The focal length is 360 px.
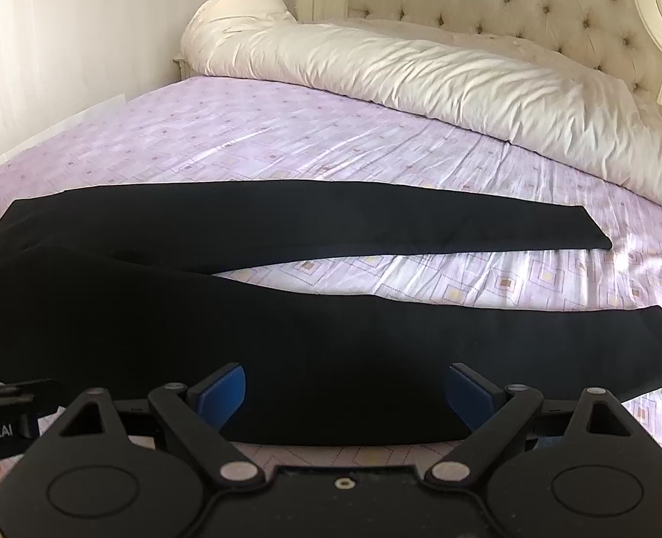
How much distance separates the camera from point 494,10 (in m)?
0.993

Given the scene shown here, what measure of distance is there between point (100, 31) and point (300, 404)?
1.758m

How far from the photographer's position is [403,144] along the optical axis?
1.859 ft

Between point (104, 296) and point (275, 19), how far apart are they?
104.6 cm

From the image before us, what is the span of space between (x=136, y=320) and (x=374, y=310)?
0.188 m

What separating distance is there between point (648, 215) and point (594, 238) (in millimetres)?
223

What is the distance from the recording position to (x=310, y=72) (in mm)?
765

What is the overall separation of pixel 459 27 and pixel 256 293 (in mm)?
1360

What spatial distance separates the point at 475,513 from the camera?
0.146 feet

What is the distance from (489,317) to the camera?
277 mm

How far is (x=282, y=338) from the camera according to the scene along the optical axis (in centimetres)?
25.7

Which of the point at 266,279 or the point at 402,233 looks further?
the point at 402,233

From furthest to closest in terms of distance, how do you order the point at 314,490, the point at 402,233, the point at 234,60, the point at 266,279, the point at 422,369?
the point at 234,60 → the point at 402,233 → the point at 266,279 → the point at 422,369 → the point at 314,490

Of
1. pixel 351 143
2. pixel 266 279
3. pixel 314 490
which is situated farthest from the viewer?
pixel 351 143

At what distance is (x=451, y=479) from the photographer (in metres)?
0.053

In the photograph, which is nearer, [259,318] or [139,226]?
[259,318]

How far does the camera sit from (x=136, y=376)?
23.1 cm

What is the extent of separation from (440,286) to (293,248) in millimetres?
140

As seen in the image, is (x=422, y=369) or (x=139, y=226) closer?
(x=422, y=369)

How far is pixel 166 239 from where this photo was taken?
355 millimetres

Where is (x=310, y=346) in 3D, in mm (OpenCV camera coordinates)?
(-15, 54, 254)

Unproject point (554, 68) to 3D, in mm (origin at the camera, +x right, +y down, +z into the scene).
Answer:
(530, -498, 670)

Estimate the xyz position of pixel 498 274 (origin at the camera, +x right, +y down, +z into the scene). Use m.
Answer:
(0.162, 0.004, 0.331)
